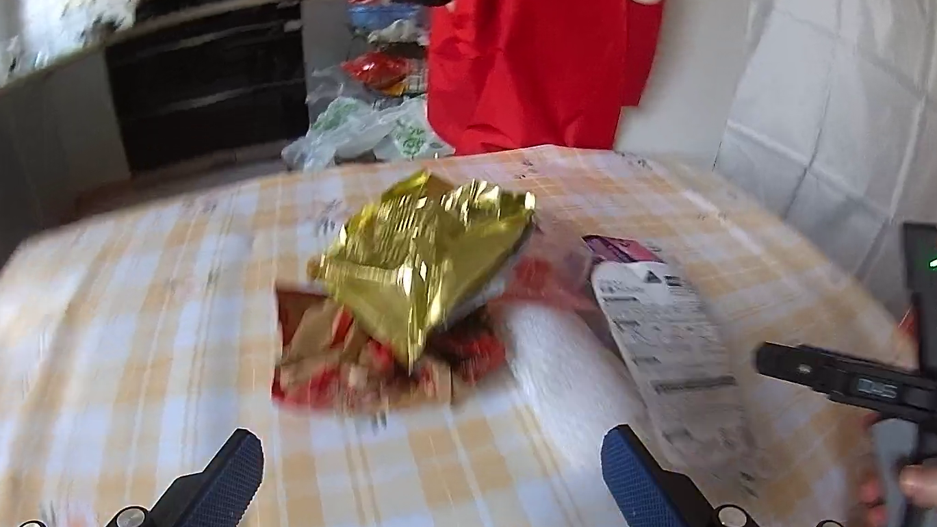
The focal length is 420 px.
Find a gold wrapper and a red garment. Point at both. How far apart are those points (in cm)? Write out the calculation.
Gold wrapper: at (422, 248), depth ≈ 22.4 cm
Red garment: at (521, 56), depth ≈ 47.4 cm
Gap across the image ≈ 32.5 cm
Depth gap = 47.4 − 22.4 = 25.0 cm
Total distance = √(gap across the image² + depth gap²) = √(32.5² + 25.0²) = 41.0 cm
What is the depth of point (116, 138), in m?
1.410
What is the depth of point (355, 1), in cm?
104.0
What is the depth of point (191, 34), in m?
1.266
